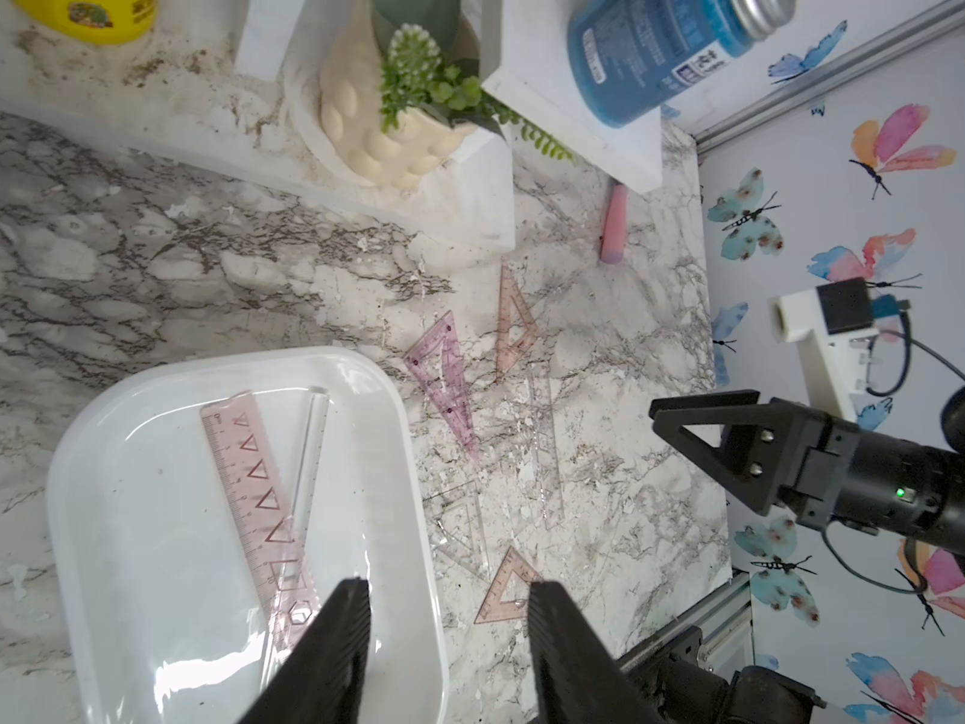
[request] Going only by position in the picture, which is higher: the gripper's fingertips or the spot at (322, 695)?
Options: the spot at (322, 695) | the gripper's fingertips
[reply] the gripper's fingertips
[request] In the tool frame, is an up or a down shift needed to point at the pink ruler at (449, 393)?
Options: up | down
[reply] down
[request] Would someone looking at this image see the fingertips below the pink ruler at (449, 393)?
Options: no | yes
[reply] yes
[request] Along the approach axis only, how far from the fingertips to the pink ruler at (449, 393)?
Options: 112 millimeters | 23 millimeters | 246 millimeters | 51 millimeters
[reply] 246 millimeters
